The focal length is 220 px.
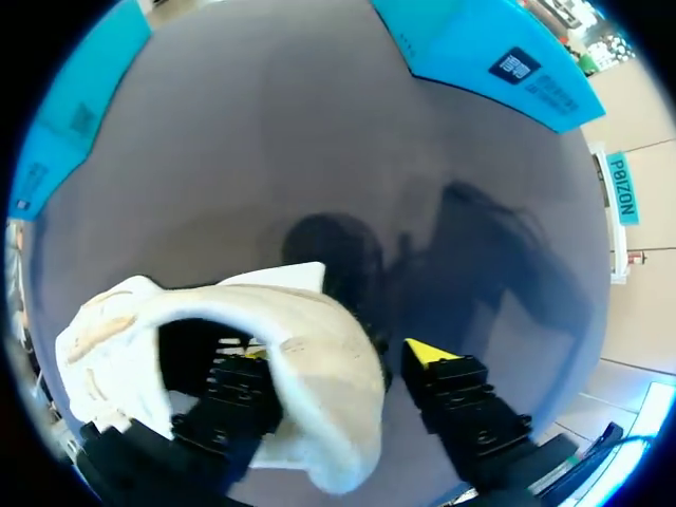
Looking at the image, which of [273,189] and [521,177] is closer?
[273,189]

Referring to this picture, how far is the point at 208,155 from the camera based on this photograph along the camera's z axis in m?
0.135

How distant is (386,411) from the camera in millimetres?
161

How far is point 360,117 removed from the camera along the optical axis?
15.9 centimetres

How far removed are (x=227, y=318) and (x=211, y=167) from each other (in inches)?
5.32

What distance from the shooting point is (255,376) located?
72 millimetres

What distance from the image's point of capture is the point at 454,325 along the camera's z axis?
173 mm

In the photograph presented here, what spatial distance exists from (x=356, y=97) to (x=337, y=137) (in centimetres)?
5.0

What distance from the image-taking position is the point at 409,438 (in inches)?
6.51

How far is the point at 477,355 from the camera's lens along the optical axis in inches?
7.05

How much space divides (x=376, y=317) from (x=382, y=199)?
88 mm

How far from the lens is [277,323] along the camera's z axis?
63 mm

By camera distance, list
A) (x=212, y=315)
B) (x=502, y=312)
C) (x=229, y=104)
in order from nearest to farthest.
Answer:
(x=212, y=315) → (x=229, y=104) → (x=502, y=312)

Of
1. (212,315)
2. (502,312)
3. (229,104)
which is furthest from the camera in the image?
(502,312)

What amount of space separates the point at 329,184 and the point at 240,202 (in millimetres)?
66

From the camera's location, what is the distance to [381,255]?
0.161 m

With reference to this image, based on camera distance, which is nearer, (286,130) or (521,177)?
(286,130)

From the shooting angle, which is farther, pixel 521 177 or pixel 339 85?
pixel 521 177

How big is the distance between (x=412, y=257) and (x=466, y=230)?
0.196 feet

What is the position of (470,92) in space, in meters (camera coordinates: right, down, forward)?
(0.145, -0.206, 0.187)

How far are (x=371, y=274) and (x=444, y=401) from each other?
0.108 meters

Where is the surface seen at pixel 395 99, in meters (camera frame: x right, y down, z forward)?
(0.040, -0.149, 0.165)

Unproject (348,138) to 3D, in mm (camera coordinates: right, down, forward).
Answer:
(-4, -95, 157)
